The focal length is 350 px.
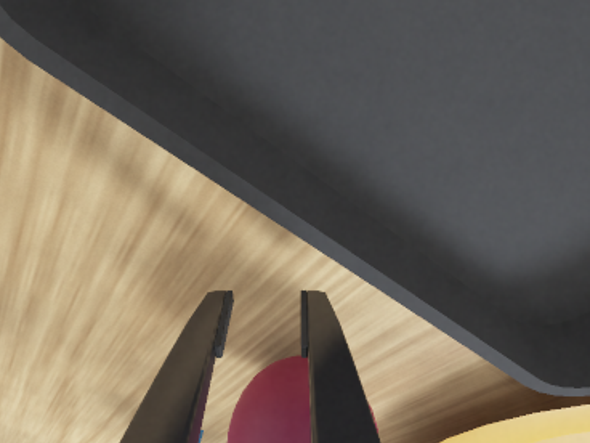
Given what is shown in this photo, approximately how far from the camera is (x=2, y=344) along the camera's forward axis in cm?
18.3

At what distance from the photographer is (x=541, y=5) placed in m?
0.064

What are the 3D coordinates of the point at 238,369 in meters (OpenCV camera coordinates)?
(-0.027, 0.069, 0.171)

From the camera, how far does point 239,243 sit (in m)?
0.118

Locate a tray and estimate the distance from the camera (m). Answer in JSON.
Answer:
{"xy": [400, 84], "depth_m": 0.076}

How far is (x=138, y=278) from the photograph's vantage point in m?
0.136

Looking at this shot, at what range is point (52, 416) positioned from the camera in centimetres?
23.6

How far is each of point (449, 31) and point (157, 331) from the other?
0.511 feet

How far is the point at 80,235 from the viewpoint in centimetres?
12.4

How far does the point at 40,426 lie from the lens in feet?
0.820

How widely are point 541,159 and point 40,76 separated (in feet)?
0.423

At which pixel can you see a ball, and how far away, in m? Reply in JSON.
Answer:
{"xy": [273, 434], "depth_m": 0.117}

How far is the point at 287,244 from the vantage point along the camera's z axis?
11.6 centimetres

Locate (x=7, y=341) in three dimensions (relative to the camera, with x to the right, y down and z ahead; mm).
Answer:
(-145, 59, 180)
